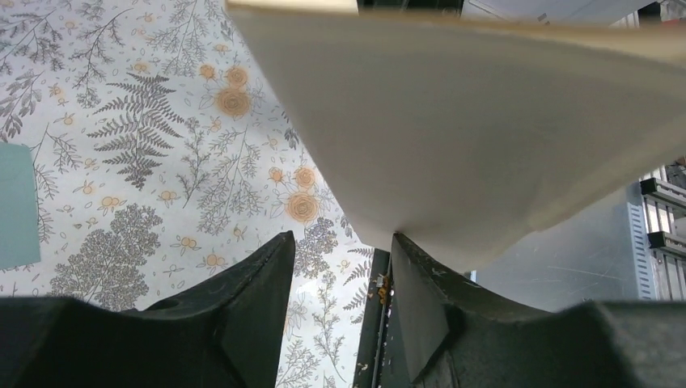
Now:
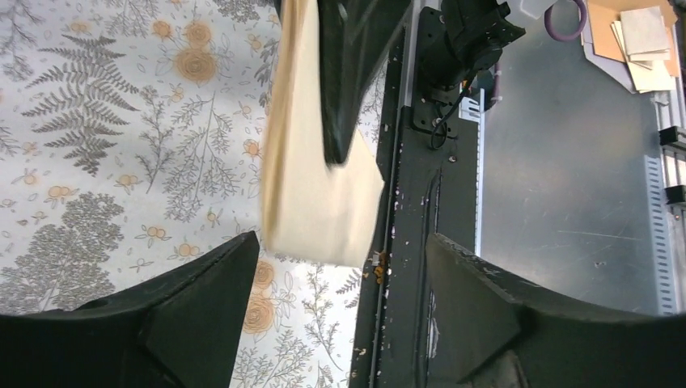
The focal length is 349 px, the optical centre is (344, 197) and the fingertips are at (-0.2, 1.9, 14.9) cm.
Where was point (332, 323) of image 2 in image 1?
[338, 336]
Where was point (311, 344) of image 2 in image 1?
[319, 355]
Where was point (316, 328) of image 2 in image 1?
[324, 340]
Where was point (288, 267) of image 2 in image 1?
[301, 282]
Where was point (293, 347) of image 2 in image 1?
[302, 356]
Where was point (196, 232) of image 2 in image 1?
[223, 245]
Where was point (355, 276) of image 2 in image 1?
[361, 295]
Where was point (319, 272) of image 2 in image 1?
[329, 288]
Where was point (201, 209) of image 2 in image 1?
[229, 225]
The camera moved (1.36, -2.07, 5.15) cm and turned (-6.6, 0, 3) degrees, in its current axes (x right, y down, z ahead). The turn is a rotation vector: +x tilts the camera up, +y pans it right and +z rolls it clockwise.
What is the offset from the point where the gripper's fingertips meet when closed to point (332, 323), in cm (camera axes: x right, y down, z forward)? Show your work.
In image 1: (338, 336)
Lens distortion: small
Without the rotation = (338, 336) rotated by (6.6, 0, -3) degrees = (344, 291)
Disparity in y = 291 - 323 = -32 px
Pixels from centre = 291 - 197 = 94 px
Depth = (focal length · move down - pixels from centre · move ahead) / disparity = (349 · (-2.07) - 94 · 5.15) / (-32) = (-722.43 - 484.1) / (-32) = -1206.53 / (-32) = 37.7 cm
Right of the camera = (x - centre x) · depth / focal length = (332 - 344) · 37.7 / 349 = -1.3 cm
Down from the camera = (y - centre y) · depth / focal length = (323 - 197) · 37.7 / 349 = 13.6 cm
From the fingertips = (right, down, depth) - fingertips = (-1.3, 13.6, 37.7) - (-0.2, 1.9, 14.9) = (-1.1, 11.7, 22.8) cm
Between the fingers? no
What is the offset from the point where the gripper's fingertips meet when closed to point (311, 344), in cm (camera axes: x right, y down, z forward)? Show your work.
In image 1: (319, 355)
Lens distortion: small
Without the rotation = (319, 355) rotated by (6.6, 0, -3) degrees = (327, 310)
Disparity in y = 310 - 344 = -34 px
Pixels from centre = 310 - 197 = 113 px
Depth = (focal length · move down - pixels from centre · move ahead) / disparity = (349 · (-2.07) - 113 · 5.15) / (-34) = (-722.43 - 581.95) / (-34) = -1304.38 / (-34) = 38.4 cm
Right of the camera = (x - centre x) · depth / focal length = (311 - 344) · 38.4 / 349 = -3.6 cm
Down from the camera = (y - centre y) · depth / focal length = (344 - 197) · 38.4 / 349 = 16.2 cm
From the fingertips = (right, down, depth) - fingertips = (-3.6, 16.2, 38.4) - (-0.2, 1.9, 14.9) = (-3.4, 14.3, 23.5) cm
Between the fingers? no
